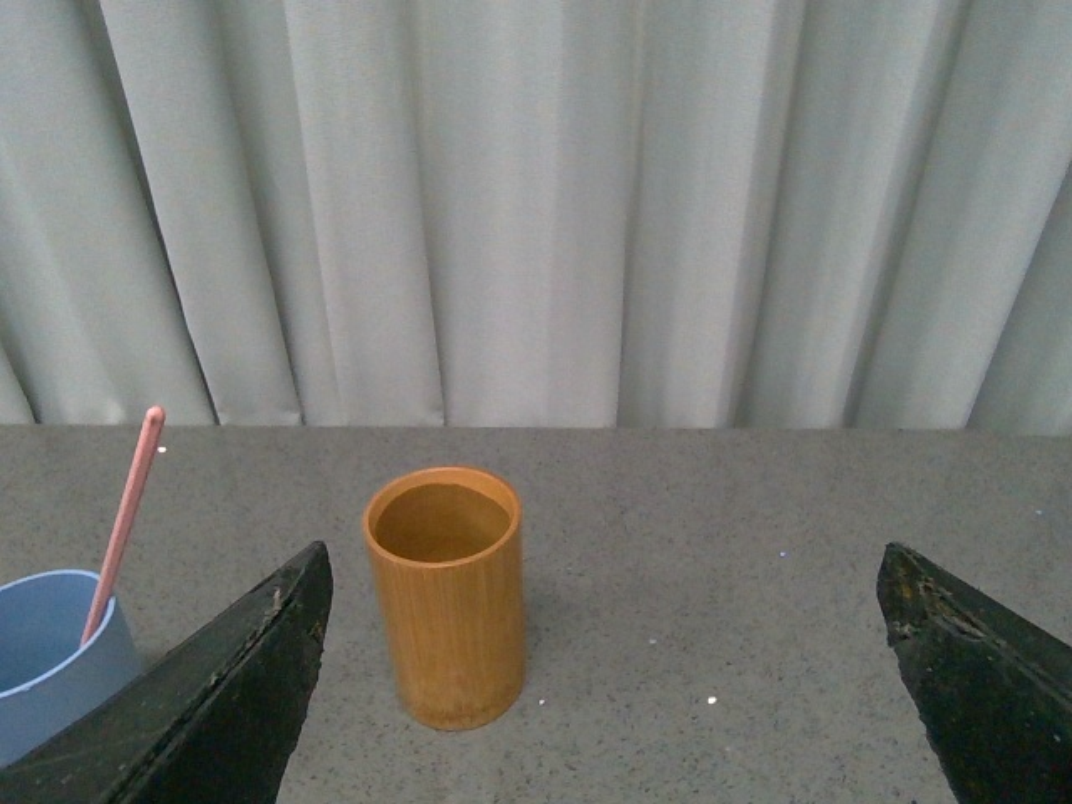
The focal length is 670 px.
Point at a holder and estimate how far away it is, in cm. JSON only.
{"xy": [444, 593], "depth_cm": 32.4}
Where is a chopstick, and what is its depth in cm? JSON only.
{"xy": [126, 520], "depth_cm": 28.3}
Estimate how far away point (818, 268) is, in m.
0.611
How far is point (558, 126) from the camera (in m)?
0.507
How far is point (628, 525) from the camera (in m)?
0.529
